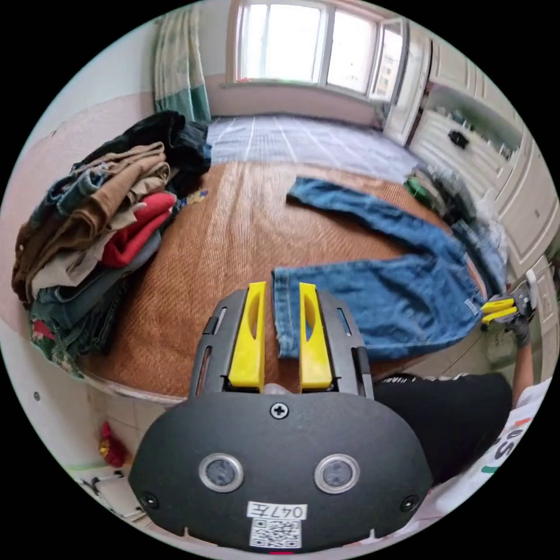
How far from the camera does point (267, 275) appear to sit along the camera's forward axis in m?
0.587

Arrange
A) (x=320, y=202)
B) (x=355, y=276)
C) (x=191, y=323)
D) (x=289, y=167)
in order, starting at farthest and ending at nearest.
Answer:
(x=289, y=167) → (x=320, y=202) → (x=355, y=276) → (x=191, y=323)

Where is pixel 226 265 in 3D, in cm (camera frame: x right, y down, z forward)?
(-20.5, -7.4, 58.8)

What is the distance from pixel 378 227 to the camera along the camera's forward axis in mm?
759

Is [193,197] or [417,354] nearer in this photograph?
[417,354]

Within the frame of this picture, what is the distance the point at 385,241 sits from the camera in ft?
2.481

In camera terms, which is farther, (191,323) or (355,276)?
(355,276)

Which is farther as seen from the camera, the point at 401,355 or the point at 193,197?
the point at 193,197

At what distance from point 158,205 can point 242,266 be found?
410mm

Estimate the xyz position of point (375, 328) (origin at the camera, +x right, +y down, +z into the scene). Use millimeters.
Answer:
(328, 150, 509)

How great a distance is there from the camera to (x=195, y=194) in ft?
2.590

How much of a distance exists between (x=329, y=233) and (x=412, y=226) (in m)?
0.649

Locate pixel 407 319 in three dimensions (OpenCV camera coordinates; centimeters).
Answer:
(51.0, 14.1, 54.2)

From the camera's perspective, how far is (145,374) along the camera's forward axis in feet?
1.214

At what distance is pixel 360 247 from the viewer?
721mm

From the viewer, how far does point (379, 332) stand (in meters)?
0.510

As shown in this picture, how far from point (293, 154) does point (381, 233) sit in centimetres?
105.6

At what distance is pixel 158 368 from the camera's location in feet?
1.278

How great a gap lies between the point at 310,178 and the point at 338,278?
725mm

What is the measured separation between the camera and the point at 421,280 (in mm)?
627

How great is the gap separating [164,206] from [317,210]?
0.715 meters

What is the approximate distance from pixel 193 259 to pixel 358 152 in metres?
2.295

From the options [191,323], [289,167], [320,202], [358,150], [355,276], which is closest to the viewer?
[191,323]
